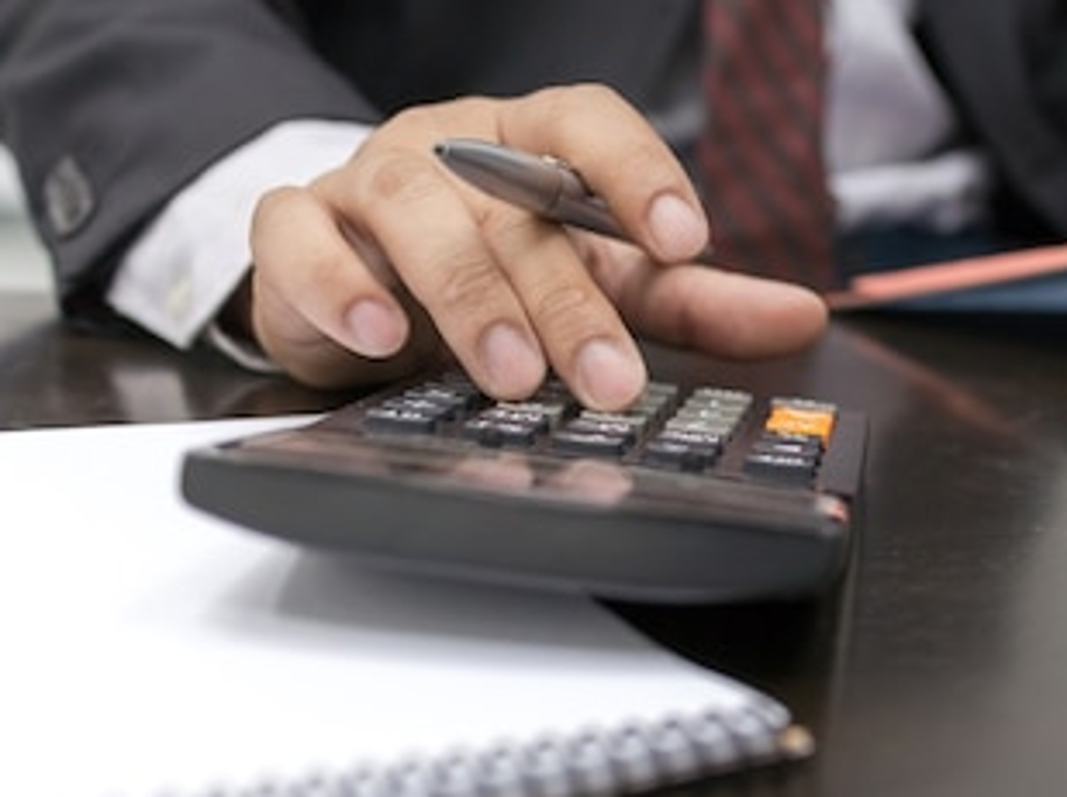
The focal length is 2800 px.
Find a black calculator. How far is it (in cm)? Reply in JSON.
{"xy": [557, 491], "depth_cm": 54.3}
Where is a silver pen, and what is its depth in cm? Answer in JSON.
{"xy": [530, 184], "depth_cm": 66.3}
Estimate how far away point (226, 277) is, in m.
0.791
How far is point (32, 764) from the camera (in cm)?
48.1
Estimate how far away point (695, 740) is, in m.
0.512
